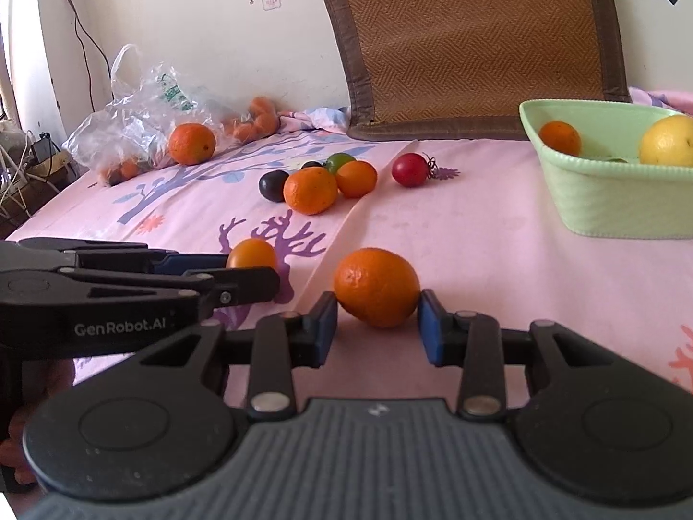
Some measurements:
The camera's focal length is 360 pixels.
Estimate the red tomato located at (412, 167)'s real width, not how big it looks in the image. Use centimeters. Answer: Somewhere near 2.9 cm.
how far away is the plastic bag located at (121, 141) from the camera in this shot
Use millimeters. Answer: Depth: 473 mm.
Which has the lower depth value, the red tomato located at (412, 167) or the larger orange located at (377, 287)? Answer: Should be the larger orange.
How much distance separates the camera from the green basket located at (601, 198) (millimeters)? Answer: I'd estimate 165 mm.
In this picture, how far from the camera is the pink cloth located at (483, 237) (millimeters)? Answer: Close to 208 mm.
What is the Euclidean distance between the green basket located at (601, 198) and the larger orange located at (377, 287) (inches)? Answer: My estimate is 5.1 in.
